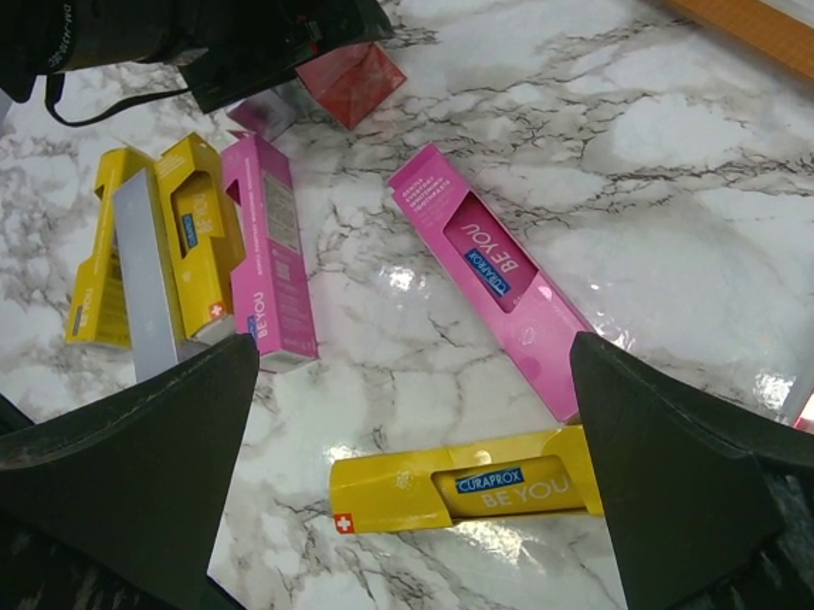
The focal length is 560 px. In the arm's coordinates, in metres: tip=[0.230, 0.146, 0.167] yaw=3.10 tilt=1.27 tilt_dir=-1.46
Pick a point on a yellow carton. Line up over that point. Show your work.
Yellow carton: at (538, 474)
Where the gripper would land: (536, 400)
Gap right in the picture: about -0.004 m
Gap up in the picture: about -0.032 m
Picture right, in the arm's axes = (cos(yaw), sin(yaw)) = (cos(3.10), sin(3.10)) = (-0.999, 0.042)
Picture up, in the arm's axes = (-sin(yaw), cos(yaw)) = (-0.042, -0.999)
Move = gap right * picture right + gap up * picture up = -0.004 * (-0.999, 0.042) + (-0.032) * (-0.042, -0.999) = (0.005, 0.032) m
Target = tip + move = (0.230, 0.146) + (0.005, 0.032) = (0.235, 0.178) m
Length of the move = sqrt(0.005^2 + 0.032^2) = 0.032 m
Already lined up (within 0.02 m)? 0.032 >= 0.02, so no
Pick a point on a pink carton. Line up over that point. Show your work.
Pink carton: at (506, 287)
Where the gripper would land: (536, 400)
Gap right in the picture: about -0.011 m
Gap up in the picture: about 0.057 m
Picture right, in the arm's axes = (cos(yaw), sin(yaw)) = (cos(3.10), sin(3.10)) = (-0.999, 0.042)
Picture up, in the arm's axes = (-sin(yaw), cos(yaw)) = (-0.042, -0.999)
Move = gap right * picture right + gap up * picture up = -0.011 * (-0.999, 0.042) + 0.057 * (-0.042, -0.999) = (0.009, -0.057) m
Target = tip + move = (0.230, 0.146) + (0.009, -0.057) = (0.239, 0.089) m
Length of the move = sqrt(0.009^2 + (-0.057)^2) = 0.058 m
Already lined up (within 0.02 m)? 0.058 >= 0.02, so no
